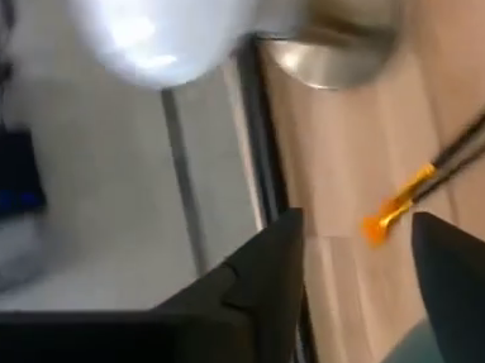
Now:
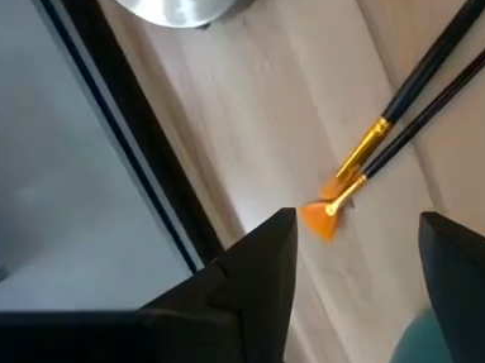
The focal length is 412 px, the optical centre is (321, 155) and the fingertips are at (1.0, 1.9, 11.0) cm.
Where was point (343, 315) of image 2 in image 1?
[374, 312]
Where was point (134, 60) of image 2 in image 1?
[275, 101]
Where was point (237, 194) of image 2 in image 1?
[319, 201]
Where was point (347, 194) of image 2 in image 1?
[397, 213]
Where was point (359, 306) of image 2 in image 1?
[387, 305]
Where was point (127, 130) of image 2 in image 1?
[261, 144]
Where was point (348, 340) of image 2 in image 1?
[373, 335]
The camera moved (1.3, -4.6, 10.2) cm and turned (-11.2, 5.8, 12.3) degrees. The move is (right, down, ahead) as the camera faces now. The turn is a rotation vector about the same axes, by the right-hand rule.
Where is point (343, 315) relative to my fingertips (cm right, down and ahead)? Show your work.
Same point in image 1: (374, 312)
Lens distortion: small
Corrected for the turn = (374, 312) rotated by (11.2, -5.8, -12.3) degrees = (353, 215)
Parallax in y = 215 - 315 = -100 px
Pixels from centre = 215 - 155 = 60 px
Depth = (focal length * move down - pixels from centre * move ahead) / parallax = (412 * (-4.6) - 60 * 10.2) / (-100) = (-1895.2 - 612) / (-100) = -2507.2 / (-100) = 25.1 cm
Right of the camera = (x - centre x) * depth / focal length = (343 - 321) * 25.1 / 412 = 1.3 cm
Down from the camera = (y - centre y) * depth / focal length = (315 - 155) * 25.1 / 412 = 9.7 cm
Offset = (right, down, depth) - fingertips = (1.3, 9.7, 25.1) - (1.0, 1.9, 11.0) = (0.3, 7.8, 14.1) cm
Between the fingers? no
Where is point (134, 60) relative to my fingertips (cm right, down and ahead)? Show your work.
Same point in image 1: (275, 101)
Lens distortion: small
Corrected for the turn = (275, 101) rotated by (11.2, -5.8, -12.3) degrees = (209, 31)
Parallax in x = 209 - 134 = 75 px
Pixels from centre = 209 - 321 = -112 px
Depth = (focal length * move right - pixels from centre * move ahead) / parallax = (412 * 1.3 - (-112) * 10.2) / 75 = (535.6 - (-1142.4)) / 75 = 1678 / 75 = 22.4 cm
Right of the camera = (x - centre x) * depth / focal length = (134 - 321) * 22.4 / 412 = -10.2 cm
Down from the camera = (y - centre y) * depth / focal length = (60 - 155) * 22.4 / 412 = -5.2 cm
Offset = (right, down, depth) - fingertips = (-10.2, -5.2, 22.4) - (1.0, 1.9, 11.0) = (-11.2, -7.1, 11.4) cm
Between the fingers? no
